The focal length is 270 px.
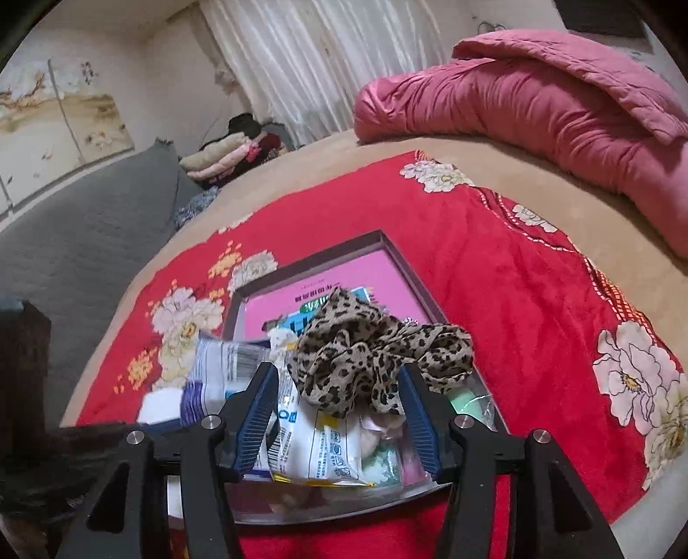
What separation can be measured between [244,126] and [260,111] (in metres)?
0.24

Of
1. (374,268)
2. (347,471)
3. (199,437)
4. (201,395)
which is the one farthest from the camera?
(374,268)

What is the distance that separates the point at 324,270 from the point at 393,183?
291mm

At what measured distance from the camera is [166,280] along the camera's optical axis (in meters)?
0.62

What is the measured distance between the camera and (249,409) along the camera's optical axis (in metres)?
0.08

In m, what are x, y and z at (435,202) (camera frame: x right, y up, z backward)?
(0.152, 0.129, -0.425)

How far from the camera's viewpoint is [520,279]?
0.24 metres

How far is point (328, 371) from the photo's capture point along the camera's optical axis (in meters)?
0.14

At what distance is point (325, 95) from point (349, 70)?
0.36m

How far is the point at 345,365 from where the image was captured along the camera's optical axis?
13.7 cm

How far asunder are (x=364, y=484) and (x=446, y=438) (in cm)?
7.3

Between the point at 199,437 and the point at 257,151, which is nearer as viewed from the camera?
the point at 199,437

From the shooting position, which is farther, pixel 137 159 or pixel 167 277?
pixel 137 159

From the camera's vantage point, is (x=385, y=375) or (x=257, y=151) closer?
(x=385, y=375)

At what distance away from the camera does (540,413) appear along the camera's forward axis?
0.456 ft

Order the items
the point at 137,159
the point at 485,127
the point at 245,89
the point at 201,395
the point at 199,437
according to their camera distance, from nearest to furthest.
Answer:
1. the point at 199,437
2. the point at 201,395
3. the point at 485,127
4. the point at 137,159
5. the point at 245,89

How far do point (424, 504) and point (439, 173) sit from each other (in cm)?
54.2

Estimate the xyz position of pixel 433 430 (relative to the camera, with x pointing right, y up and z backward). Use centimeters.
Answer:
(2.8, -4.7, -7.2)

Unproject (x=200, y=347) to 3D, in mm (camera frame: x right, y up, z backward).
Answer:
(-99, -45, -164)

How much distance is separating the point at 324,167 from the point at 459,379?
907 mm

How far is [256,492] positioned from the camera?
5.54 inches

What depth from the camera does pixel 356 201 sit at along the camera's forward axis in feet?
1.76

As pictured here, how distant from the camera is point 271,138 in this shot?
2129mm
